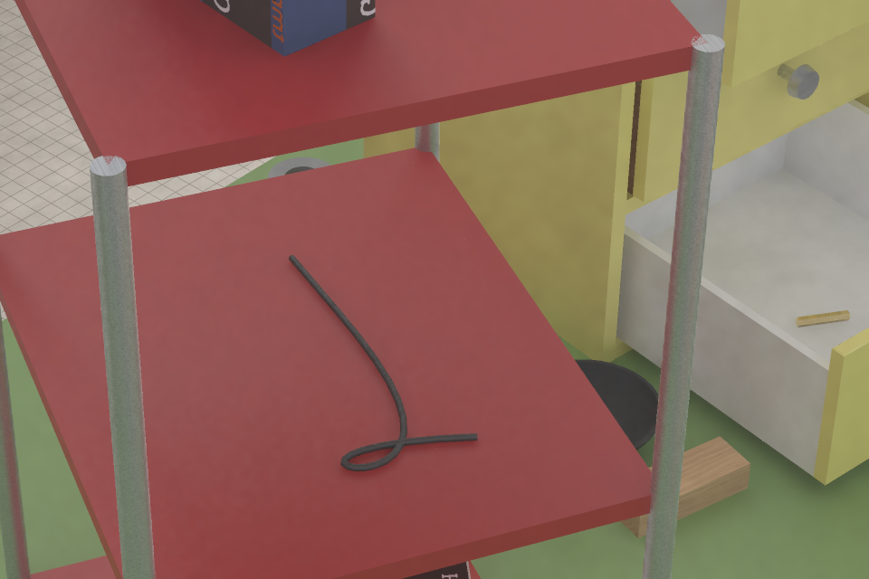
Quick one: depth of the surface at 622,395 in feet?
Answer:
6.5 feet
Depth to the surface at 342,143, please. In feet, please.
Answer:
7.4 feet
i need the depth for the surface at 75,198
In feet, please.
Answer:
11.3 feet
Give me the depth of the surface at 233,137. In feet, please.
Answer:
3.9 feet
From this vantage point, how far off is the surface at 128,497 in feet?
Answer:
4.2 feet
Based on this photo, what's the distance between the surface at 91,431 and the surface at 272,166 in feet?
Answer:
2.6 feet
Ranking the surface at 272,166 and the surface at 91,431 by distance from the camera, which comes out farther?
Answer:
The surface at 272,166
